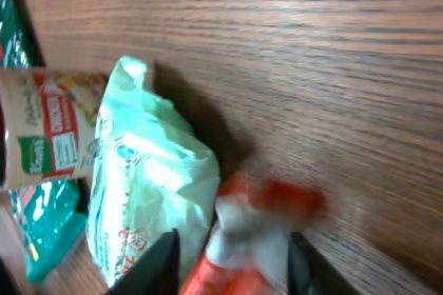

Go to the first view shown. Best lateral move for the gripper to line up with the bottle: left.
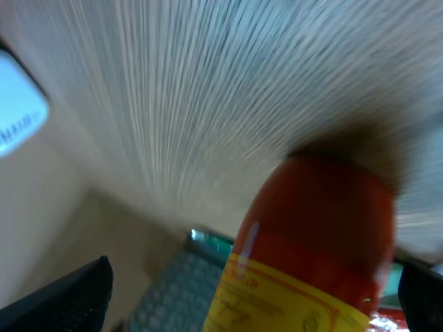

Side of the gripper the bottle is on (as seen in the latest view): right
